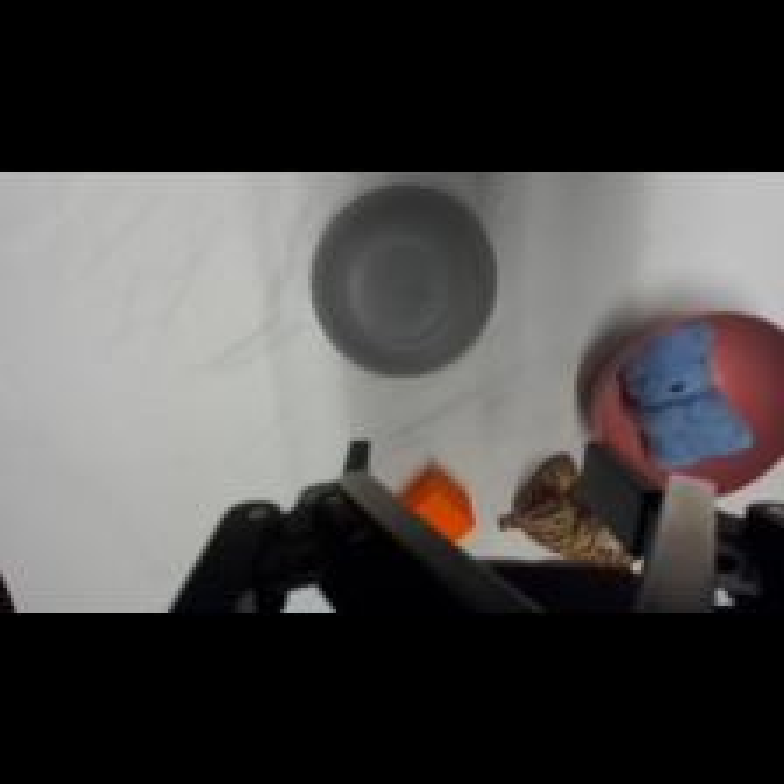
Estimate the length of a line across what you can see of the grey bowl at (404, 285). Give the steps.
Actual size ≈ 15.8 cm
Edges: (313, 281), (495, 281)
Size in pixels = 495 - 313 = 182 px
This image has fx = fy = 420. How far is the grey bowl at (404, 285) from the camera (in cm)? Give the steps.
Depth = focal length * actual size / size in pixels = 420 * 15.8 / 182 = 36.5 cm
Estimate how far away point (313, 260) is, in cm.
37.9
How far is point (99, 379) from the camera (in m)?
0.44
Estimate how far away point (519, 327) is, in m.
0.41
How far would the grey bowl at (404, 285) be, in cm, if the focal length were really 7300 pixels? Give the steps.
Depth = focal length * actual size / size in pixels = 7300 * 15.8 / 182 = 633.7 cm
